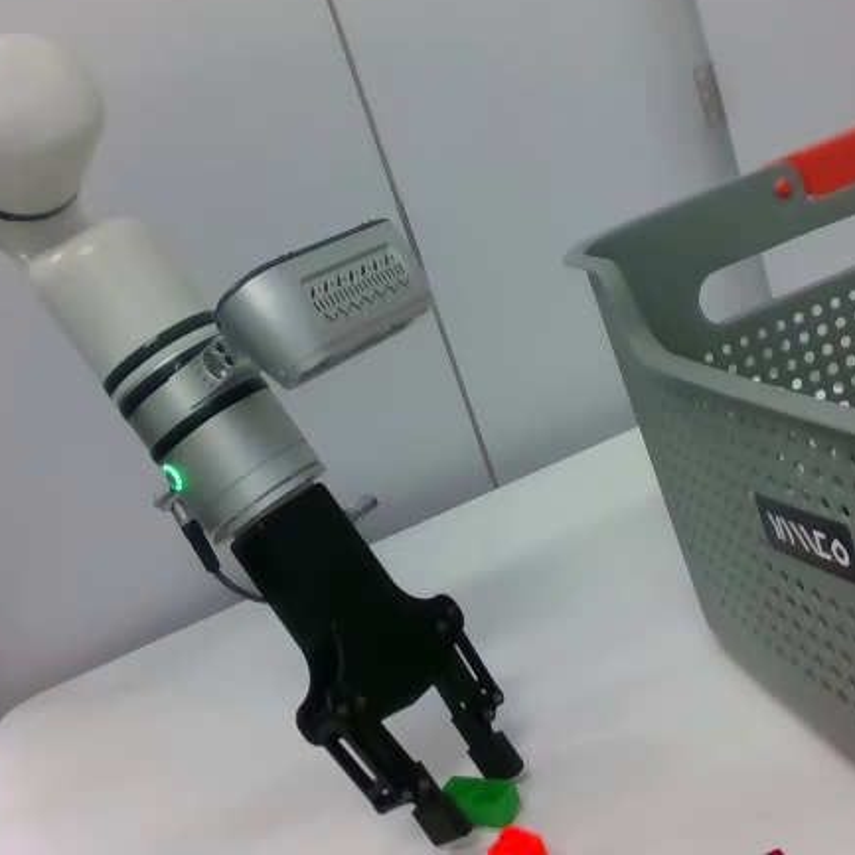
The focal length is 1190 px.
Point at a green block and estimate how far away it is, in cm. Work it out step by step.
Pixel: (486, 800)
Edges: (457, 801), (518, 801)
Size in pixels = 518 − 457 = 61 px
Physical size ≈ 2.7 cm
Depth = focal length × physical size ÷ size in pixels = 1190 × 2.7 ÷ 61 = 52.7 cm
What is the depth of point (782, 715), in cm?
49.9
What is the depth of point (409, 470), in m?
0.883
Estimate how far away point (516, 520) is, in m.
0.798
